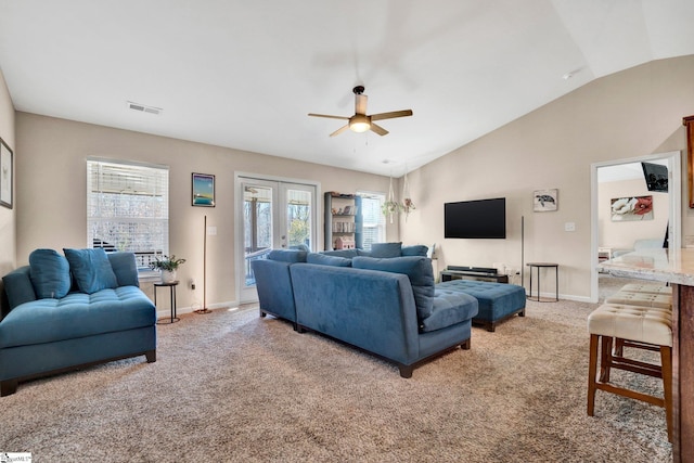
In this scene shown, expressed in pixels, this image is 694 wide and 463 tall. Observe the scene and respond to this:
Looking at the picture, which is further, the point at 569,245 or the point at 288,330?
the point at 569,245

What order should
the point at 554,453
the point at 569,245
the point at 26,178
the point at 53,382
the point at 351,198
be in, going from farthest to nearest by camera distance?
the point at 351,198 > the point at 569,245 > the point at 26,178 > the point at 53,382 > the point at 554,453

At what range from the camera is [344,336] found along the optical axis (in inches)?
117

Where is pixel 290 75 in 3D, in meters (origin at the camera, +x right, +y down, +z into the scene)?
(-0.62, -1.69, 3.50)

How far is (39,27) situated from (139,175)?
1.91 metres

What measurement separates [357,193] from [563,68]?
3.86 metres

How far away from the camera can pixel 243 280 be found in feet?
16.8

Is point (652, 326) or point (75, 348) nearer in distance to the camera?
point (652, 326)

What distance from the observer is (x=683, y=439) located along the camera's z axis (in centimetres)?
127

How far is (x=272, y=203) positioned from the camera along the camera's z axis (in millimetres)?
5438

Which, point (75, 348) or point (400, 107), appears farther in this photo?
point (400, 107)

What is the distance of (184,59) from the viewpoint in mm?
3021

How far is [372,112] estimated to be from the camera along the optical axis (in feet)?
14.5

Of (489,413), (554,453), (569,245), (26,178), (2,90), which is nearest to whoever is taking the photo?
(554,453)

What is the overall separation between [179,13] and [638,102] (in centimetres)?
561

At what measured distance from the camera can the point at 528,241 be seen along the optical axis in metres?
5.46

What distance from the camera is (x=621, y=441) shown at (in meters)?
1.67

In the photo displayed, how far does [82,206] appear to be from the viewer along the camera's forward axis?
3787mm

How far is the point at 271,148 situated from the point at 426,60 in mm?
2647

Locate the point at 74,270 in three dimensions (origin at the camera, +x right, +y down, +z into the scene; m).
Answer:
(-2.69, 0.38, 3.19)

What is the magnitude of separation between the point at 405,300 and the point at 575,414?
3.90 ft

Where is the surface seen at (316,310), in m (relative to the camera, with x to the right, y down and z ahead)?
(-0.31, 0.80, 3.29)

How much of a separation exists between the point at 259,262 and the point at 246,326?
31.6 inches
